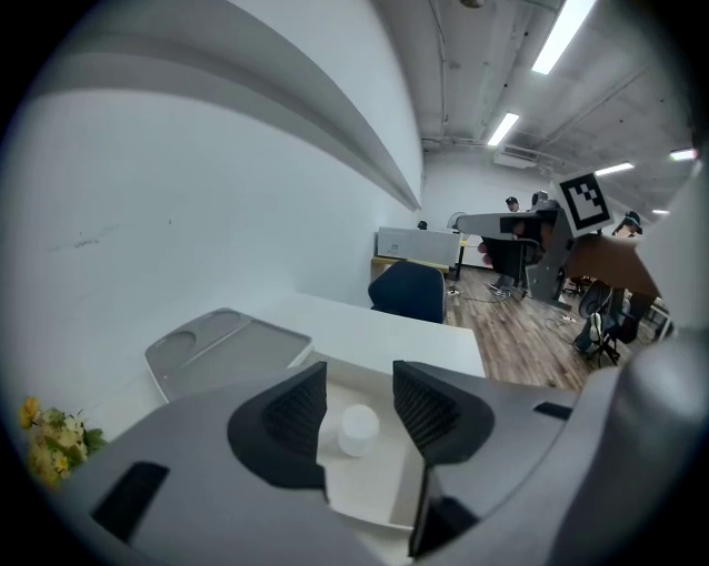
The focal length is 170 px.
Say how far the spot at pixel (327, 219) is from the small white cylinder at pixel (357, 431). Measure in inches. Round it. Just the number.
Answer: 29
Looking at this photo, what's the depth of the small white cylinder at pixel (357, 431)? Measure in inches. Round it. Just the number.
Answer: 5
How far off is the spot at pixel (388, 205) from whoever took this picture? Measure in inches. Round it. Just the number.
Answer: 64
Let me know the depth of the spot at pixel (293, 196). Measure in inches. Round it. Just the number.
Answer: 21
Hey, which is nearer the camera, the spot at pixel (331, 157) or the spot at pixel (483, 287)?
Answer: spot at pixel (331, 157)
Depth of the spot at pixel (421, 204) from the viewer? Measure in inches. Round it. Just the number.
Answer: 159
